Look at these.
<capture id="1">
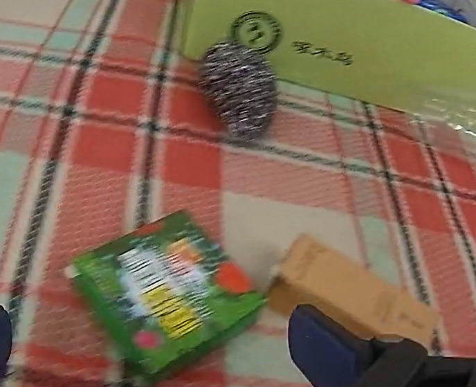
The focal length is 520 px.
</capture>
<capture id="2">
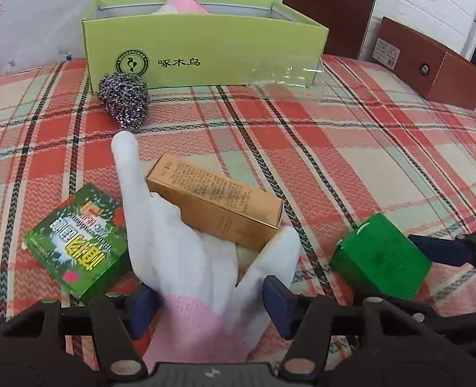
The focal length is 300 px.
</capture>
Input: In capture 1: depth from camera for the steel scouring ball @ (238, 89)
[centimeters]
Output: 29.4 cm, roughly.
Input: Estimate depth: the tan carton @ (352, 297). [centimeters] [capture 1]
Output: Approximately 22.6 cm.
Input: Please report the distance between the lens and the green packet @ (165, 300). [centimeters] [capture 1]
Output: Depth: 20.2 cm.
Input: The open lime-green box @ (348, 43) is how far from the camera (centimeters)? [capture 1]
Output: It's about 34.7 cm away.
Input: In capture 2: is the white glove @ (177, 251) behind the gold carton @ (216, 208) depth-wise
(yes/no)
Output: No.
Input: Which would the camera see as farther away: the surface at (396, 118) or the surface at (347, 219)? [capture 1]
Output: The farther one is the surface at (396, 118).
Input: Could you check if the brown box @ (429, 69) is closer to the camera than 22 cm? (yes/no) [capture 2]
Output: No.
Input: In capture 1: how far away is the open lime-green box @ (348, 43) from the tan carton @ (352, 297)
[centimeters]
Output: Roughly 19.5 cm.
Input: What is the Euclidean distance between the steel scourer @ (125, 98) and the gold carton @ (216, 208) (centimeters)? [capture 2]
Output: They're about 14.0 cm apart.
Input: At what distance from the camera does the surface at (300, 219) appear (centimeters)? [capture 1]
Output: About 28.2 cm.
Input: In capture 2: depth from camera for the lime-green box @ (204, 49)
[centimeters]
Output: The depth is 28.8 cm.
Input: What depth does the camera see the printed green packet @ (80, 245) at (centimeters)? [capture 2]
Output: Roughly 14.8 cm from the viewpoint.
